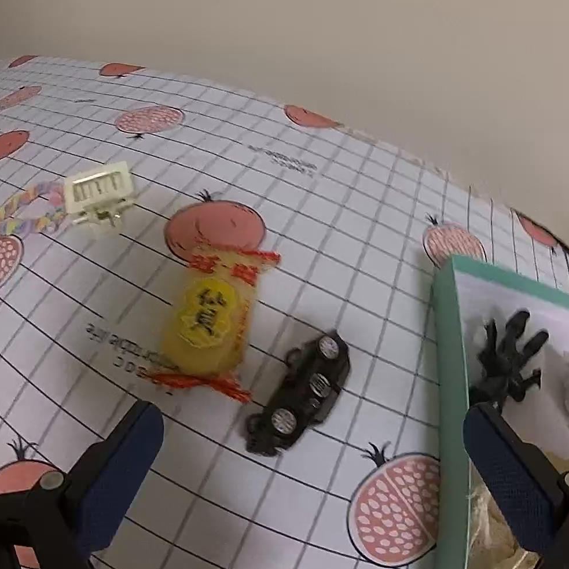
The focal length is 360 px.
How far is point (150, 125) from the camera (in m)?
0.301
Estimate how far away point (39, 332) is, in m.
0.172
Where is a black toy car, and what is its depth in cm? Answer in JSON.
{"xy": [307, 392], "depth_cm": 15.9}
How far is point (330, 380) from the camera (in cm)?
16.9
